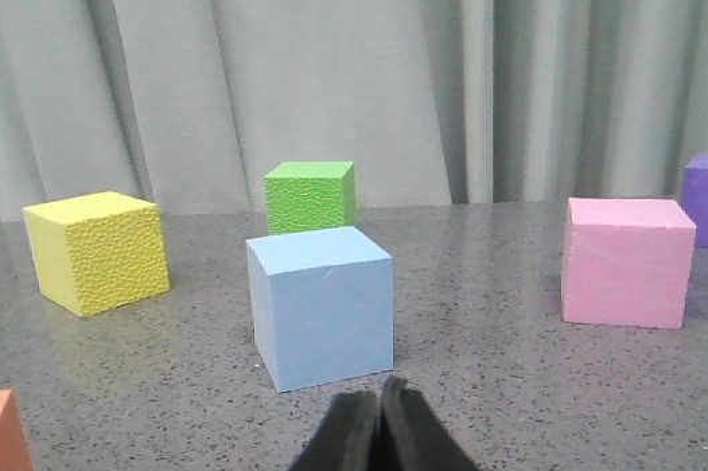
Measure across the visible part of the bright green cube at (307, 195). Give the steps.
True span: about 6.8 cm
Endpoints: (266, 198), (354, 193)
Span in pixels = sqrt((354 - 266)^2 + (198 - 193)^2) = 88 px
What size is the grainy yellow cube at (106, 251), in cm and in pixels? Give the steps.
True span: about 8.3 cm
Endpoints: (35, 265), (163, 241)
Span in pixels = sqrt((163 - 35)^2 + (265 - 241)^2) = 130 px
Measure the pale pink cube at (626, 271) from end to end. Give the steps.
True span: about 7.6 cm
Endpoints: (623, 324), (632, 199)
Span in pixels = sqrt((632 - 623)^2 + (324 - 199)^2) = 125 px
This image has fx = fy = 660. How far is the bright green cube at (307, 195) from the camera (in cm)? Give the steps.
Depth = focal length * true span / span in pixels = 660 * 6.8 / 88 = 51.0 cm
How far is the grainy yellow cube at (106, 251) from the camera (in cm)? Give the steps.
Depth = focal length * true span / span in pixels = 660 * 8.3 / 130 = 42.1 cm
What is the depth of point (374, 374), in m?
0.330
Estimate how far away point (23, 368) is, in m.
0.348
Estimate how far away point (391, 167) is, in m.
0.634
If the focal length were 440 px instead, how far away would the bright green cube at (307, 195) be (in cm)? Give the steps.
Depth = focal length * true span / span in pixels = 440 * 6.8 / 88 = 34.0 cm
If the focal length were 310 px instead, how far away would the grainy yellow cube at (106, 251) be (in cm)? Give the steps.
Depth = focal length * true span / span in pixels = 310 * 8.3 / 130 = 19.8 cm
